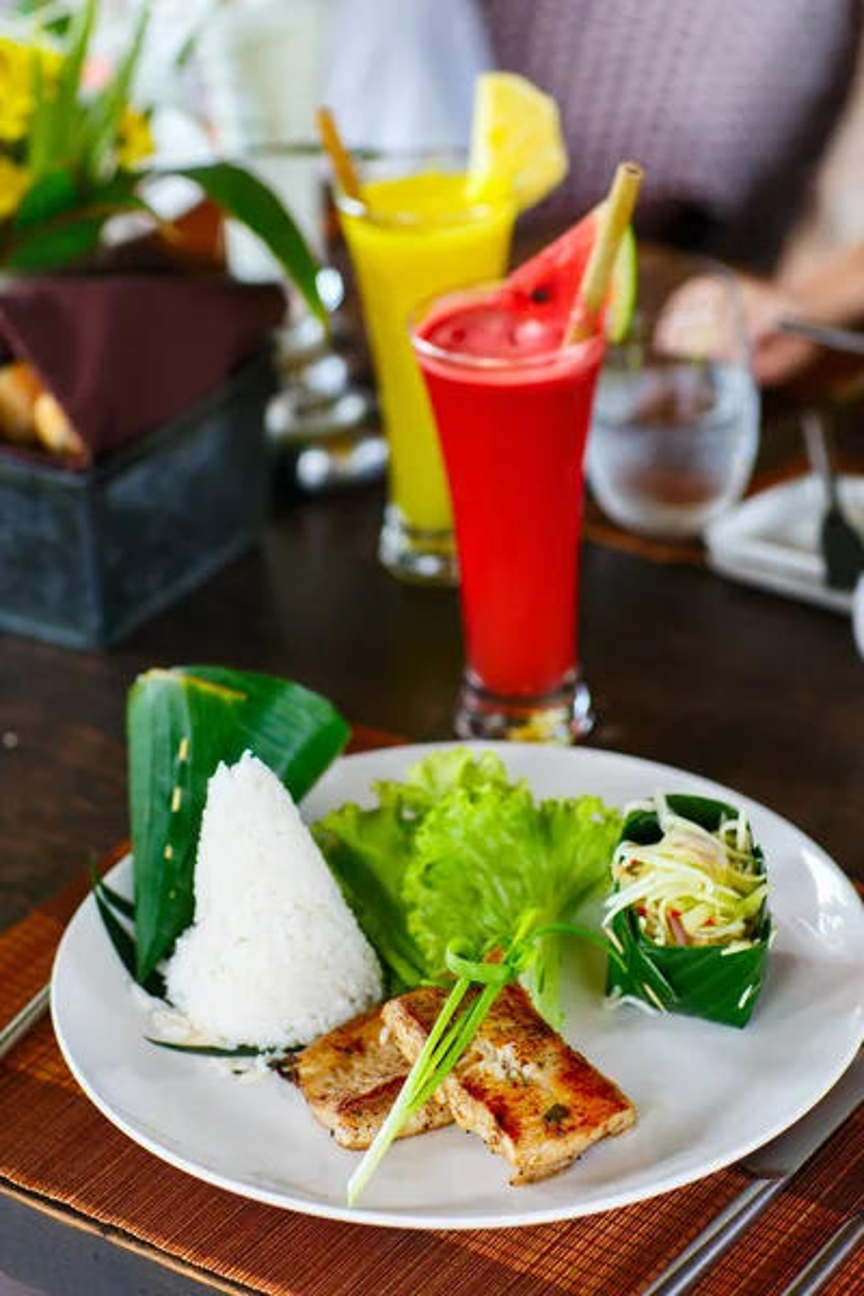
the green banana leaf liner at (687, 964) width (real) = 0.05 m
true width of the grilled fish fillet at (517, 1083) = 0.04 m
the glass of water at (677, 405) width (real) = 0.08 m
more remote of the glass of water at (677, 405) and the green banana leaf liner at (687, 964) = the glass of water
the glass of water at (677, 405) tip-to-tip length = 0.13 m
the green banana leaf liner at (687, 964)–the glass of red watermelon juice at (513, 497) distance = 0.25 m
